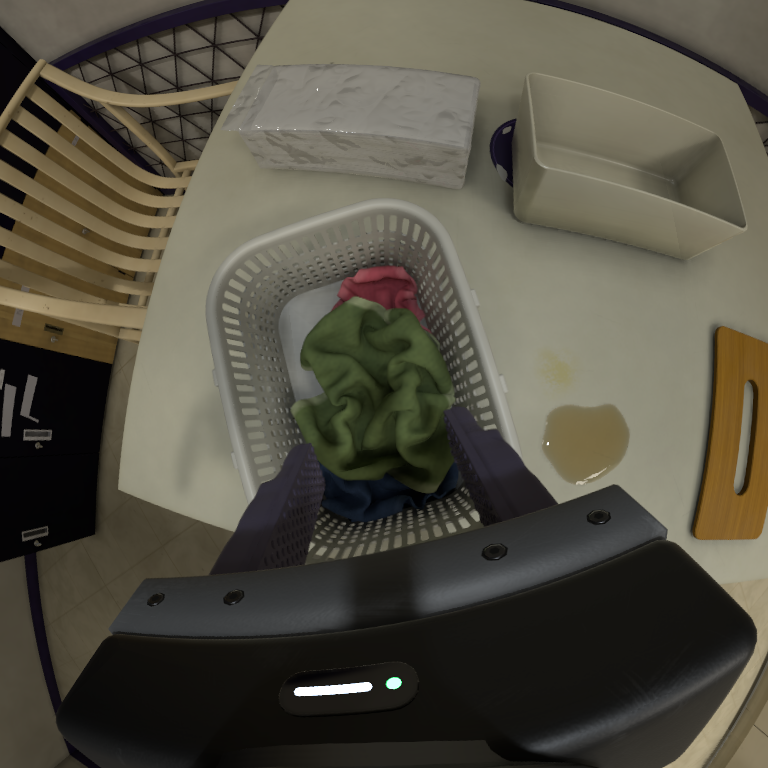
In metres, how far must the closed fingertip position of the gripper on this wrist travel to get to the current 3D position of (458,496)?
0.139

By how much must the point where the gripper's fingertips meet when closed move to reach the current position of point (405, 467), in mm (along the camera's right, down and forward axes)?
(18, 36, 126)

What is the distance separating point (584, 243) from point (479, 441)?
0.299m

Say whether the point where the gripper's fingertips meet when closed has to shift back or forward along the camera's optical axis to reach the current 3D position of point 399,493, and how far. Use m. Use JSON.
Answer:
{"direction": "forward", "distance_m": 0.132}

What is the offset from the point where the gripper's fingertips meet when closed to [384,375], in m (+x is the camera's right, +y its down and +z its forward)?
(0.001, -0.038, 0.122)

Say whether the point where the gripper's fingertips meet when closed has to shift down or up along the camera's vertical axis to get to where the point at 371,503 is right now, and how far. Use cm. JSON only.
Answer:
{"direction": "down", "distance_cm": 6.7}

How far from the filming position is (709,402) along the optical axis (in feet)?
0.995

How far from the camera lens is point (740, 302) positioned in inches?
12.15

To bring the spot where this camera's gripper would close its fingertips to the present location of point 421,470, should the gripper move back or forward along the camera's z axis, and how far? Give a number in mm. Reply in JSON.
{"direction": "forward", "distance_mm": 112}

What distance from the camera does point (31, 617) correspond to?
3.390ft

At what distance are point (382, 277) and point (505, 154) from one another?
0.653 ft

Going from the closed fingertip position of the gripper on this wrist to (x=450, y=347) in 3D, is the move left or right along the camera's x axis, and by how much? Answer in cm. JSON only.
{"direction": "right", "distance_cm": 4.9}

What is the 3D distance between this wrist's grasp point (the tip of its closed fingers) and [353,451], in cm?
11.4

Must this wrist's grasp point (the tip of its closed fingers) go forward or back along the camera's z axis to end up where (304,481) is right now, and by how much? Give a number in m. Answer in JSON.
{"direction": "back", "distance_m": 0.031}

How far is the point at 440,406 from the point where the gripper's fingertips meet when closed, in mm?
111

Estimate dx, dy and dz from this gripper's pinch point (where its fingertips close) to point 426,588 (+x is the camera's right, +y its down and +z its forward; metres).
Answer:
(0.008, 0.003, -0.125)

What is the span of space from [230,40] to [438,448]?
89.7 centimetres

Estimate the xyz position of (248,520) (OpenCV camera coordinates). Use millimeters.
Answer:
(-44, 45, 117)

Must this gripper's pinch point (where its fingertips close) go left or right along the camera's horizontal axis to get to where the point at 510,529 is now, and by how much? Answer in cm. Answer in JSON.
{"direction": "right", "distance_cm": 2.4}

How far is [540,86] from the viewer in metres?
0.262
